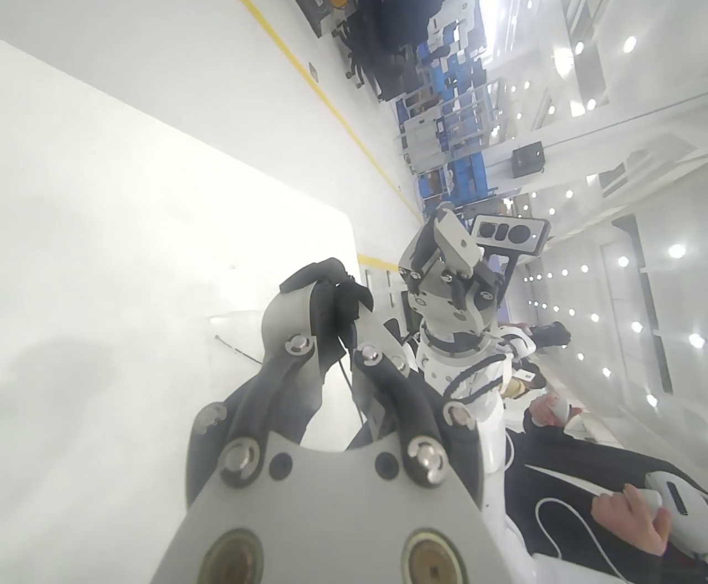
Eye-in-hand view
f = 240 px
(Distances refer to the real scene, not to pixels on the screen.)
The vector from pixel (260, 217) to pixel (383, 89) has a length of 430.3 centimeters.
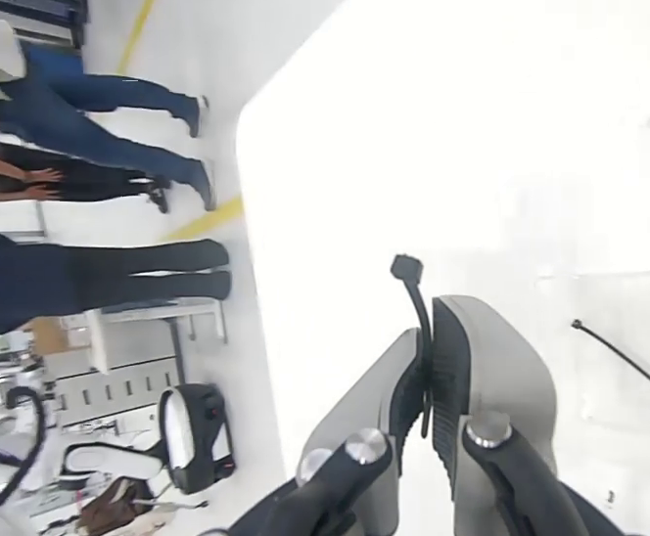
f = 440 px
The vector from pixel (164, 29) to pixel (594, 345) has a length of 363.8 centimeters.
